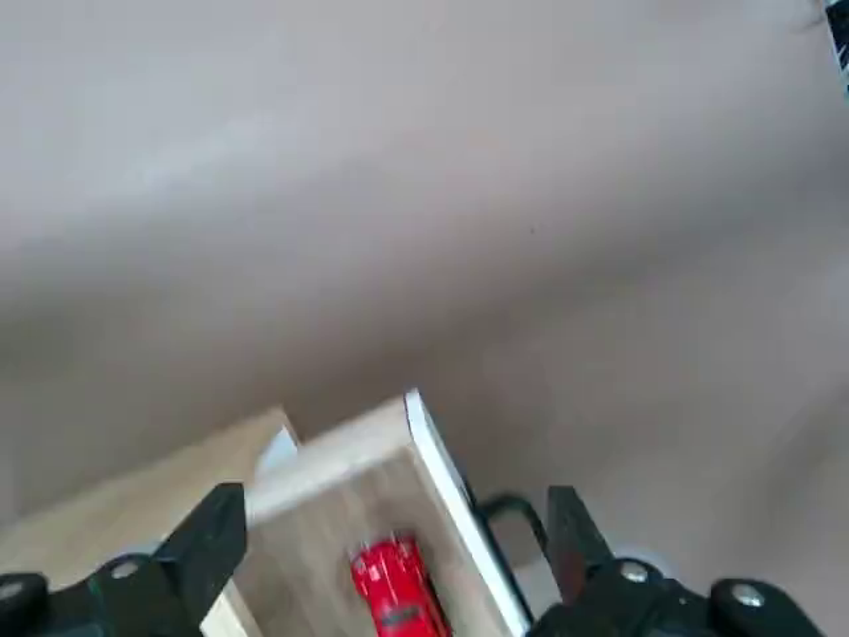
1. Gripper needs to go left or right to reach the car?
left
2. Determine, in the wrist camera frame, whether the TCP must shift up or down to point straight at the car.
down
